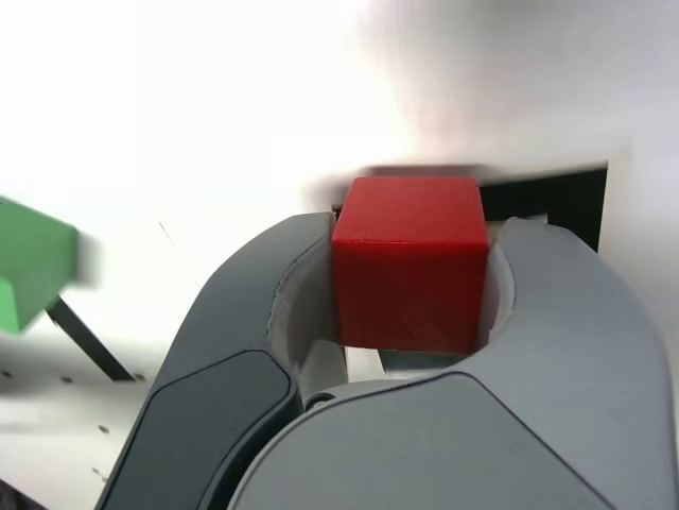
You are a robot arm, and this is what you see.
Of the two, point <135, 78> and point <508, 358>, the farther is point <135, 78>.
Of the two, point <594, 137> and point <427, 391>, the farther is point <594, 137>.
Comparing point <61, 29> with point <67, 248>, the nearer to the camera is point <61, 29>.
Looking through the camera, point <106, 372> is about 27.6cm away.
Point <508, 358> and point <67, 248> are 20.5cm apart.
